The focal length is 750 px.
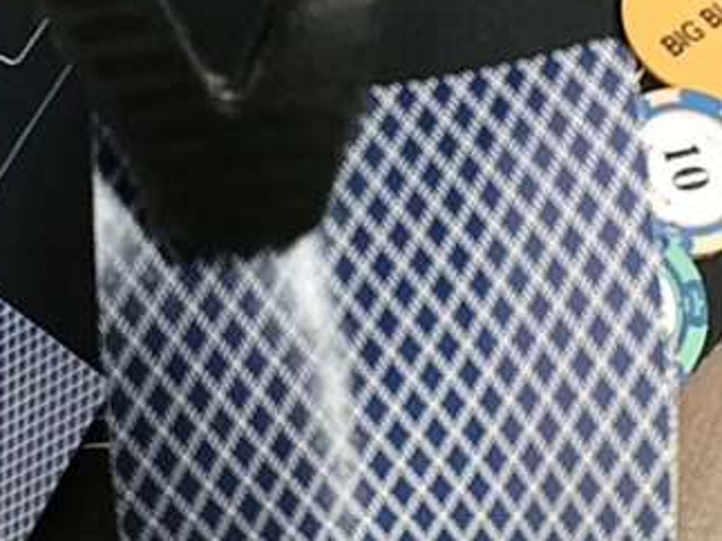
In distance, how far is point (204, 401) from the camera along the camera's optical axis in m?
0.074

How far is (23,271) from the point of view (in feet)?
0.626

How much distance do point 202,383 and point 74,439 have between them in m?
0.117

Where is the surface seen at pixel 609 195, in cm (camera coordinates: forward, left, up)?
(7.1, -2.4, 0.7)

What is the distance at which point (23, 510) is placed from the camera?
169 mm

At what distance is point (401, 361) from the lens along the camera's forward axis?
73 mm

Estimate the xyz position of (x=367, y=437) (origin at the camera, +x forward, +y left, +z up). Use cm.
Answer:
(7.3, -0.1, -1.6)

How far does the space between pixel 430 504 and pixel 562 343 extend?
0.067 feet

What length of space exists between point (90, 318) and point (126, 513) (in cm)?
12.0

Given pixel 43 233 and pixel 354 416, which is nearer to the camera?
pixel 354 416

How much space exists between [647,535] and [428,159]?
0.043 m

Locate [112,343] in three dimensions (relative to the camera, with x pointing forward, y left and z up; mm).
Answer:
(73, 25, -7)

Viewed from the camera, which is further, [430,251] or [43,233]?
[43,233]

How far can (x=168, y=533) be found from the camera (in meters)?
0.073

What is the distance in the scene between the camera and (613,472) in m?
0.068

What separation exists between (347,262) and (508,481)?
2.7 centimetres

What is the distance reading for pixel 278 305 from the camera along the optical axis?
0.073 m

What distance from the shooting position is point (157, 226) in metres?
0.071

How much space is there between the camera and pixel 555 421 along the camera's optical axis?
7.0 cm

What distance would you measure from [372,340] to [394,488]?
15mm

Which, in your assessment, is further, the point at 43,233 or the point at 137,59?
the point at 43,233
